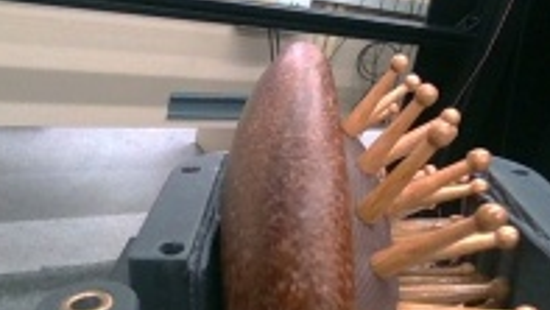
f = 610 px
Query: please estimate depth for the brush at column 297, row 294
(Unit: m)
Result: 0.07 m.
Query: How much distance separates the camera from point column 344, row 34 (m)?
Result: 1.14 m.
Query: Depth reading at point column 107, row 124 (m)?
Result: 1.36 m.
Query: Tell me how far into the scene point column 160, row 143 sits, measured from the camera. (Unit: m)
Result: 2.03 m.
